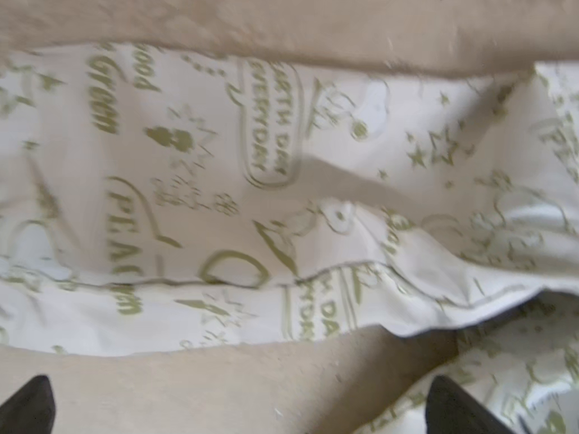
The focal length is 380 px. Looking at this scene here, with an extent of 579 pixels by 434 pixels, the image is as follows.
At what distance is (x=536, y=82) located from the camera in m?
0.23

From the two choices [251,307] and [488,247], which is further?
[488,247]

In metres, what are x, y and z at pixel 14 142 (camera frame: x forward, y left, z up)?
(0.146, 0.119, 0.030)

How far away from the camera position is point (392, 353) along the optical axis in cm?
23.4

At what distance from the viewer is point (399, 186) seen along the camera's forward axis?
9.70 inches

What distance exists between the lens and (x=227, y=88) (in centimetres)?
18.9

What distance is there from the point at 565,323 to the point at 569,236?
45 mm

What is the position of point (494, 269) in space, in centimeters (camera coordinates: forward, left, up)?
(18.2, -8.8, -2.1)

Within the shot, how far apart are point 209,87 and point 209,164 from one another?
0.04m

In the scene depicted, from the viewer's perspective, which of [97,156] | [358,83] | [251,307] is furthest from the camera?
[358,83]

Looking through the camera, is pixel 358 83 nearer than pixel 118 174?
No

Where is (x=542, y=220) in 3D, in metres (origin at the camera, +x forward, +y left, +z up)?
(0.191, -0.114, 0.000)

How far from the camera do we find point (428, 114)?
24.6 centimetres

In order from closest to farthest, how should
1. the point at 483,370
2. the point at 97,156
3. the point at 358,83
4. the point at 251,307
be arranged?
the point at 97,156 → the point at 251,307 → the point at 483,370 → the point at 358,83

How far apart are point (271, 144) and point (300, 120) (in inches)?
0.80

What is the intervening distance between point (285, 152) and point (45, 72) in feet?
0.41

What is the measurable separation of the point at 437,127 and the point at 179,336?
19.6 centimetres

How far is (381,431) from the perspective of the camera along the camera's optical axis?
19.2 cm

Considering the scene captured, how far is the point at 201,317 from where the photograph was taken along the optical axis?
0.576 feet

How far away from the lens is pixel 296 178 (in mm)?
222

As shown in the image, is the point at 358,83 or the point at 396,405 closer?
the point at 396,405

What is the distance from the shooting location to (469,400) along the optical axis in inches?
3.64

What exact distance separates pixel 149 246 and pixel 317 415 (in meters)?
0.13
